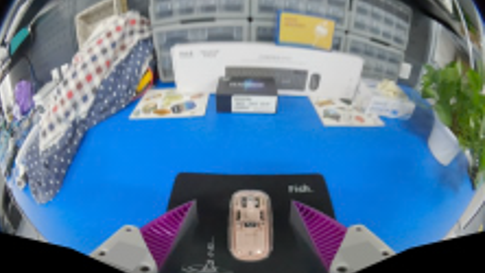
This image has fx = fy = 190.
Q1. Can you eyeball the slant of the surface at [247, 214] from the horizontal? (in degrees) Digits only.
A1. 5

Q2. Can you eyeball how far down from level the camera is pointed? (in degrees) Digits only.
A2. 42

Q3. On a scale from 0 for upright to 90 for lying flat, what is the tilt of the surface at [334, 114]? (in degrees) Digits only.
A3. 90

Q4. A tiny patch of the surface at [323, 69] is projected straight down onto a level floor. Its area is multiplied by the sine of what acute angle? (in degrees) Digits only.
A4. 1

